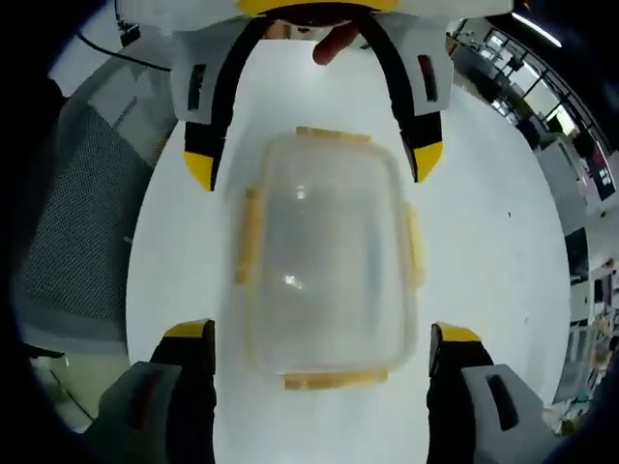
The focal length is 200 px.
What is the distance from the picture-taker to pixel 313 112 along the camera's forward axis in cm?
25.3

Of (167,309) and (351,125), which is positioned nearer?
(167,309)

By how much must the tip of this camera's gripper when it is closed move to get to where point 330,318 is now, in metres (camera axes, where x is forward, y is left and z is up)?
(0.047, 0.000, -0.020)

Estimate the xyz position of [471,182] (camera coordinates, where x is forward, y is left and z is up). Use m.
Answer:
(0.264, -0.257, 0.089)

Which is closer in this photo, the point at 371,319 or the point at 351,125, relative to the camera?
the point at 371,319

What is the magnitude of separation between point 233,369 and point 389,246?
0.197 metres

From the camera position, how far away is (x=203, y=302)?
16.3cm

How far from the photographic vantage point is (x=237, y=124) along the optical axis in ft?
0.759

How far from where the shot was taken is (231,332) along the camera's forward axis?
0.158 m

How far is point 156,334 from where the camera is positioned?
14.2cm

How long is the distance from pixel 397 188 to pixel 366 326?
15.9 centimetres

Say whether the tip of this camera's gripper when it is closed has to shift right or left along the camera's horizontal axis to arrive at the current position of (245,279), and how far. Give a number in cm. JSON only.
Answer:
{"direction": "left", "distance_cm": 7.6}

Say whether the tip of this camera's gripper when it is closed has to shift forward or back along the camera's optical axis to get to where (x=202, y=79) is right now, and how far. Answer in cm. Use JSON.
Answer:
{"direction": "back", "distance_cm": 6.6}

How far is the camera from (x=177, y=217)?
183 millimetres

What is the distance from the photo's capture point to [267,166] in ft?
0.704

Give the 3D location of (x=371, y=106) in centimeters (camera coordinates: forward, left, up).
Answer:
(27.9, -8.9, 20.9)

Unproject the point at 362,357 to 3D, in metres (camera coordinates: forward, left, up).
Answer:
(0.166, -0.042, -0.115)

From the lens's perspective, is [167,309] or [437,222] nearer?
[167,309]

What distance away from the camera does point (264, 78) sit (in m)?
0.274

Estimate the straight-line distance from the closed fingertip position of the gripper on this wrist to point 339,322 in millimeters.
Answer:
53

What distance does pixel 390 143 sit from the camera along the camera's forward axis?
0.835ft

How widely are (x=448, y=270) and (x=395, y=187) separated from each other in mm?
120

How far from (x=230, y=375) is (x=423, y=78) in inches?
9.92

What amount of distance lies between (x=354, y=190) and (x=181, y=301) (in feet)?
0.700

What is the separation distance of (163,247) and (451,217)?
1.131ft
